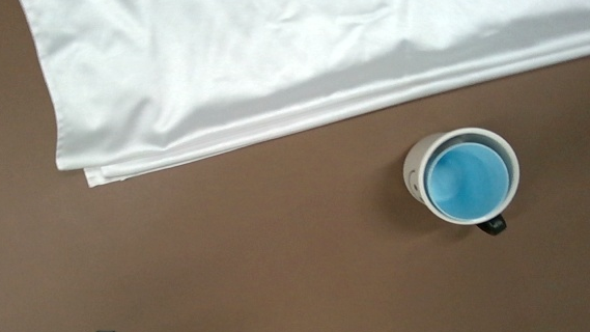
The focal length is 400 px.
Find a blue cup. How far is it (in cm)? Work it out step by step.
Location: (467, 178)
Edge pixels: (467, 142), (467, 220)
Apparent span = 220 - 142 = 78 px
True span ≈ 7.8 cm
Depth = focal length · true span / apparent span = 400 · 7.8 / 78 = 40.0 cm
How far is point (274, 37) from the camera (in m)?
0.468
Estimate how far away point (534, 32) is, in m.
0.432
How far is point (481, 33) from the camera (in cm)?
43.8
